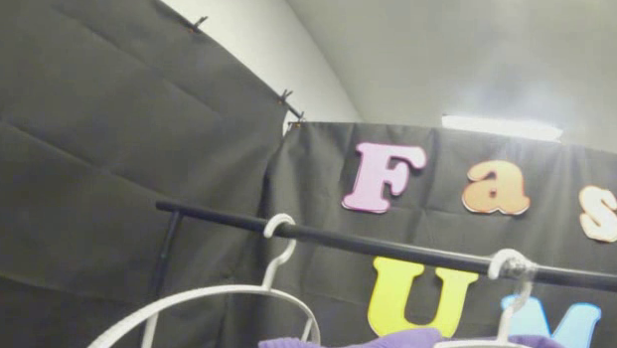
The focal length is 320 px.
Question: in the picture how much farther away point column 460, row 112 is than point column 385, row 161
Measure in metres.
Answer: 1.66 meters

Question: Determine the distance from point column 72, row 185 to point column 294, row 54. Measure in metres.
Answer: 1.94 meters

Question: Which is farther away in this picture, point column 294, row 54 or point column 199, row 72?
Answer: Point column 294, row 54

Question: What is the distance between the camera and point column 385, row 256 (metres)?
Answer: 0.32 meters

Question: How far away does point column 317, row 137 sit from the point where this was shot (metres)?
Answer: 1.45 meters

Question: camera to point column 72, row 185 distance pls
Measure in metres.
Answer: 0.69 meters

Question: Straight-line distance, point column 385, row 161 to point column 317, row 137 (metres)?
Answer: 0.36 meters

